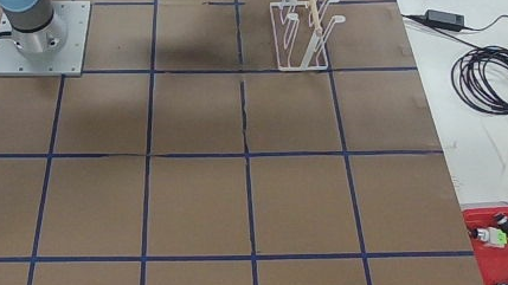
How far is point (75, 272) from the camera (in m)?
0.932
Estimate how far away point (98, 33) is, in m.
1.249
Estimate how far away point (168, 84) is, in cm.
116.1
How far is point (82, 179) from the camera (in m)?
1.036
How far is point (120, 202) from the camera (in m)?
1.005
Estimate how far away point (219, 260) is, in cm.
94.2
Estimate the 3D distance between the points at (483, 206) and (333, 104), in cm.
41.8
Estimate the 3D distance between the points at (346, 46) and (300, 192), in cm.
45.0
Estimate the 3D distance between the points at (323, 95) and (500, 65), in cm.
56.3
